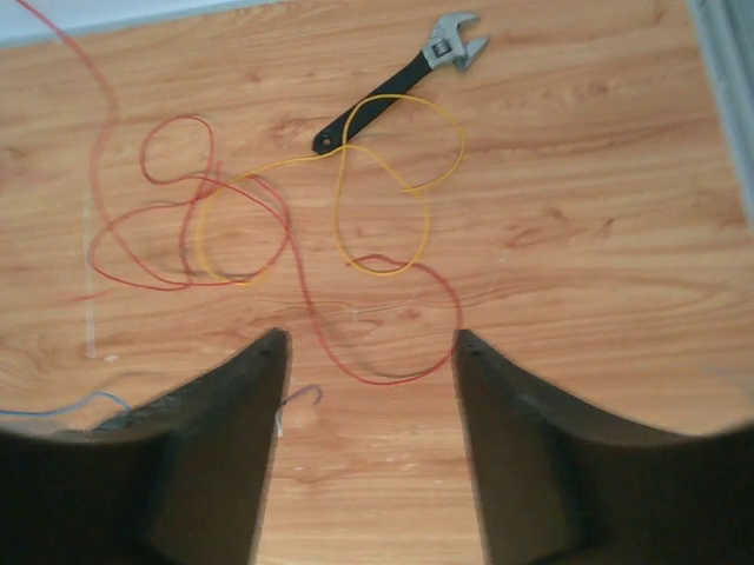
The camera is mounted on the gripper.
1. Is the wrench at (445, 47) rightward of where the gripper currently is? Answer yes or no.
yes
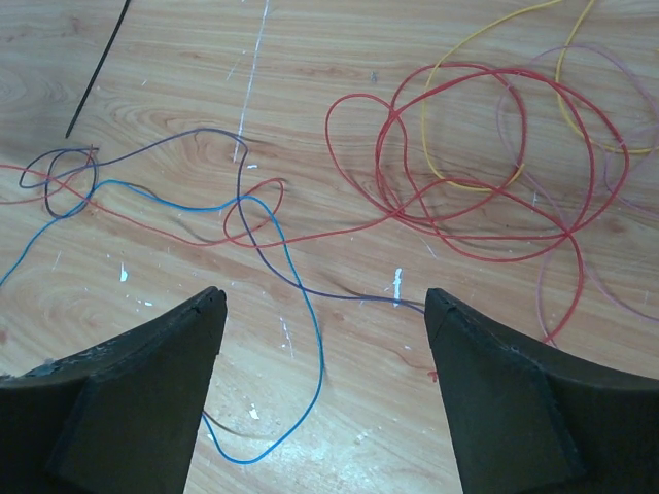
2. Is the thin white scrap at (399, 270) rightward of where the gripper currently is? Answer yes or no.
yes
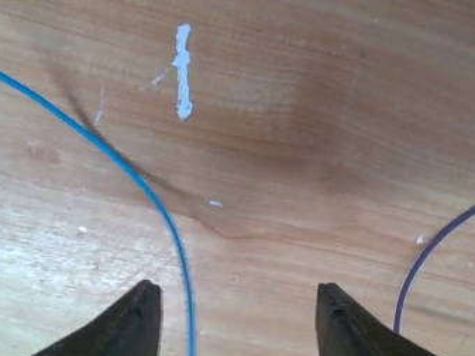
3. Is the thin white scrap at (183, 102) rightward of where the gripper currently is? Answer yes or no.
no
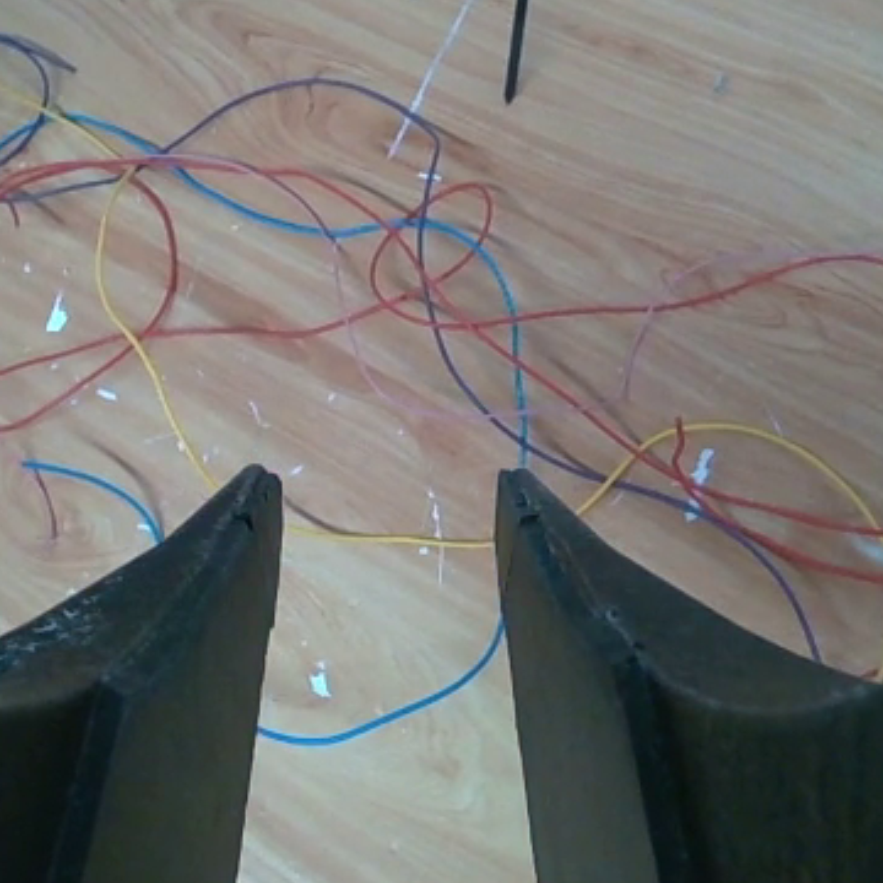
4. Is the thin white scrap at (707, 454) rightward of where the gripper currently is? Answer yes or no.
yes
